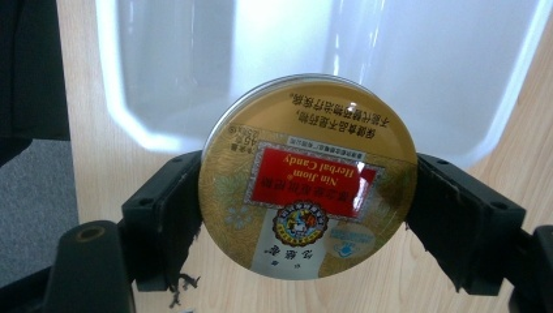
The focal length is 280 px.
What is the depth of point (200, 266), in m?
0.291
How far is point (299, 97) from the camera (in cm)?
7.4
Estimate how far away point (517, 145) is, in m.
0.298
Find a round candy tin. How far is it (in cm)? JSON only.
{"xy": [308, 174], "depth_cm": 8.1}
